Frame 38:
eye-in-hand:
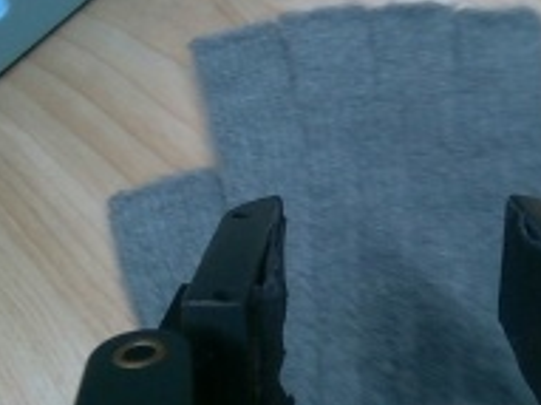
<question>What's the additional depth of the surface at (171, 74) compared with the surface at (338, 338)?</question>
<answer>~1.6 in</answer>
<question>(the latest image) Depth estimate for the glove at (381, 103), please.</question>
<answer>~6.0 in</answer>
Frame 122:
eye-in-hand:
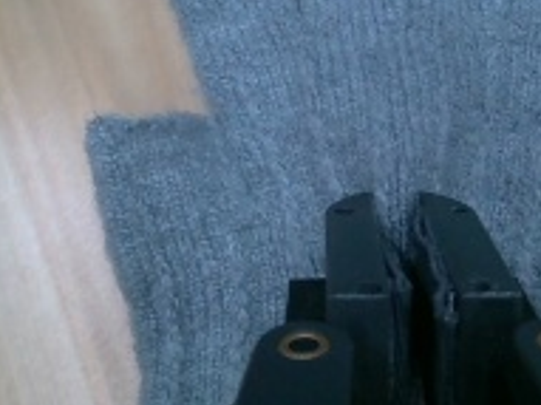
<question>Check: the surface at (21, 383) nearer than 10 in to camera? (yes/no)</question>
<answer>Yes</answer>
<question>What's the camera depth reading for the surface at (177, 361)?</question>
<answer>~3.7 in</answer>
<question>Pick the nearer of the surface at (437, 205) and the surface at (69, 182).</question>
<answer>The surface at (437, 205)</answer>
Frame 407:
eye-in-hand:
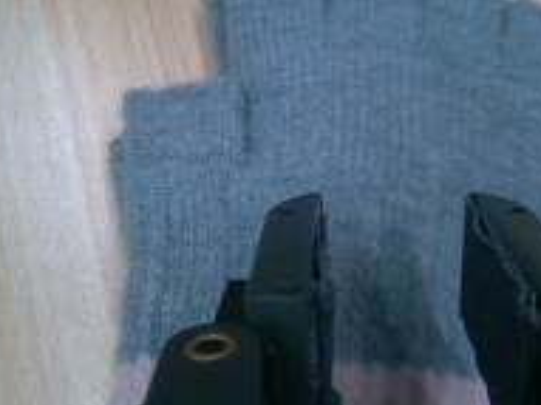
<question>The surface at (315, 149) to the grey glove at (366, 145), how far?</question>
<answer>~0.5 in</answer>
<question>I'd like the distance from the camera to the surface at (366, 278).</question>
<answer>~5.1 in</answer>
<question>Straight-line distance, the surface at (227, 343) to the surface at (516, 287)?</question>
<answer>~1.4 in</answer>
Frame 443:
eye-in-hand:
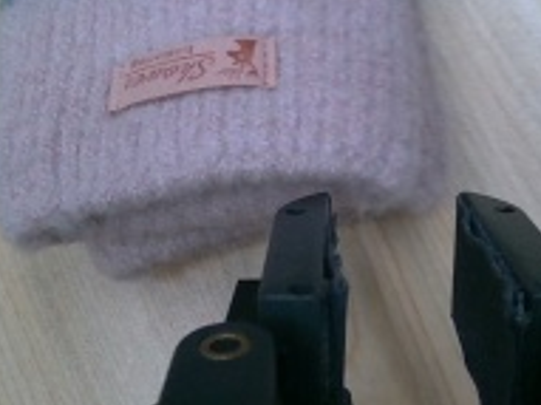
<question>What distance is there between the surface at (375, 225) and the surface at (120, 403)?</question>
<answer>~2.8 in</answer>
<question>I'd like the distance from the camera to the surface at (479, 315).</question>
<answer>~3.3 in</answer>
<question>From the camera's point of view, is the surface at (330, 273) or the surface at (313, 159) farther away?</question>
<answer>The surface at (313, 159)</answer>
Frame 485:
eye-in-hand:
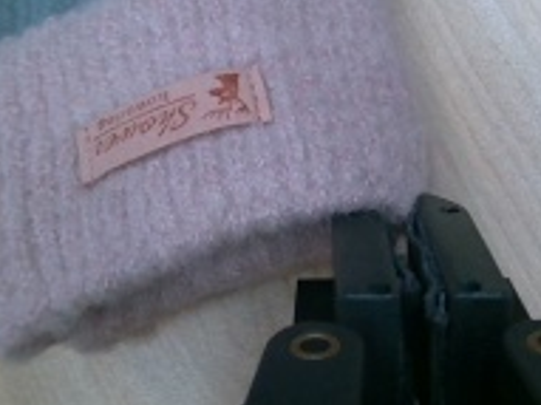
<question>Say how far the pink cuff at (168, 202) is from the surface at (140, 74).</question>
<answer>~0.9 in</answer>
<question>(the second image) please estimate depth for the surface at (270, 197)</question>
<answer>~3.8 in</answer>
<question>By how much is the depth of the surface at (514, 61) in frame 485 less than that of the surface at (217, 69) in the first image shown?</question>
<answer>1.2 in</answer>
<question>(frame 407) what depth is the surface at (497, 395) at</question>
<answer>~3.1 in</answer>
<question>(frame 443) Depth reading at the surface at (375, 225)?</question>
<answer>~5.5 in</answer>
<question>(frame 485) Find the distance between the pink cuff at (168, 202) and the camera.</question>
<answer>~3.7 in</answer>
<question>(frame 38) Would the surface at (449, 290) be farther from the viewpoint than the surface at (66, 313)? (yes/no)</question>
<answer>No</answer>
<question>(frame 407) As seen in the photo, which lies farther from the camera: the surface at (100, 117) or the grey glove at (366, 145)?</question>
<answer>The surface at (100, 117)</answer>
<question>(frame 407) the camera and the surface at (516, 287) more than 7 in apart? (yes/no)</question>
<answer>No</answer>
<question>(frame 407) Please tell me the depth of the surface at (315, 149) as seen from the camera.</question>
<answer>~5.6 in</answer>
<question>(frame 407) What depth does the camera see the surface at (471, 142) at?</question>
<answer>~5.7 in</answer>
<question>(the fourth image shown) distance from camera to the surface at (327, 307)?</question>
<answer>~3.0 in</answer>
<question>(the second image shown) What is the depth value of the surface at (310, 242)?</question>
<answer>~3.7 in</answer>
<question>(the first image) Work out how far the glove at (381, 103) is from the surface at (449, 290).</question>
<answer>~1.9 in</answer>
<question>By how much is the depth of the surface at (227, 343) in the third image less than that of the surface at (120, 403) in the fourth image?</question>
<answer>2.9 in</answer>
